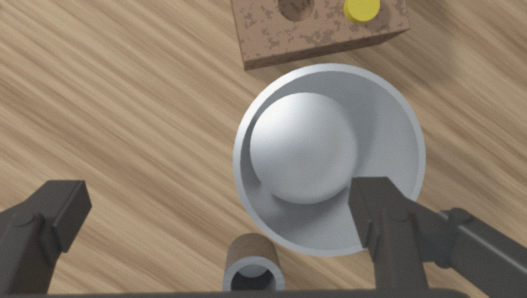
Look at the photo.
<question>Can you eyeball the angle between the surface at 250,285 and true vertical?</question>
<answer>1°</answer>
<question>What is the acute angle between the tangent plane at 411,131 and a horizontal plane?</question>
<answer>85°</answer>
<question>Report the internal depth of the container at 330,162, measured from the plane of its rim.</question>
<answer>2.5 inches</answer>
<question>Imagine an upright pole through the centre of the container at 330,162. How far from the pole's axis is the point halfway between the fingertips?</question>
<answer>1.7 inches</answer>
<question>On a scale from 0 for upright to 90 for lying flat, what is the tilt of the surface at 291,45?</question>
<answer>90°</answer>
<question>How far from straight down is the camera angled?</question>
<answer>6°</answer>
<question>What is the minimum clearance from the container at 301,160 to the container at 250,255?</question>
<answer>0.7 inches</answer>
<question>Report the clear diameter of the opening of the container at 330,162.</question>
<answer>3.1 inches</answer>
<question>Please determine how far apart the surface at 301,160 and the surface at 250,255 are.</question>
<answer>2.5 inches</answer>
